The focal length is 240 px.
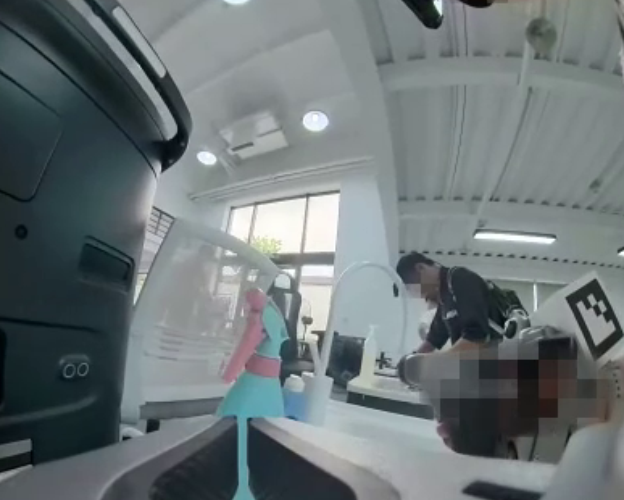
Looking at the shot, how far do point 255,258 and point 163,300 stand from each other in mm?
306

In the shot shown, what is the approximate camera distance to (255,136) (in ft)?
16.434

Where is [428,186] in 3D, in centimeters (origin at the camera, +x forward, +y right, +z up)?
(300.7, 140.2, 78.2)

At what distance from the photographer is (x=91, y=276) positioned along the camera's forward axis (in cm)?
24.2

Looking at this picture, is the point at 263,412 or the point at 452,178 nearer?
the point at 263,412

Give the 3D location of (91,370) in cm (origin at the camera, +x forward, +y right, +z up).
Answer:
(22.3, -30.8, -16.3)

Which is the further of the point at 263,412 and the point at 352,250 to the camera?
the point at 352,250

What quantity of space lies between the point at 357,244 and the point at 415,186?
193.7 centimetres

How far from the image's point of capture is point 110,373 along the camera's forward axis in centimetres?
26.8

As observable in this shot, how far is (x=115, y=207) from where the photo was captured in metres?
0.292

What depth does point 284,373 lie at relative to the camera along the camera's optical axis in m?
1.240

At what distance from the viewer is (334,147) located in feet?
16.980

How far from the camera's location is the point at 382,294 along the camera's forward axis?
417.7cm

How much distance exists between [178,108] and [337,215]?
4968 millimetres

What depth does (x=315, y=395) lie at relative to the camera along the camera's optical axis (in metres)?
0.348

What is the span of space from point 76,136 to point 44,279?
0.190m

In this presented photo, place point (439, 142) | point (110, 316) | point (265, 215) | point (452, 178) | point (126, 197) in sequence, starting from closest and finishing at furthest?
point (110, 316), point (126, 197), point (439, 142), point (452, 178), point (265, 215)

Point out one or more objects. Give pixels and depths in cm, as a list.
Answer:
- spray bottle [255,370]: 18.5 cm
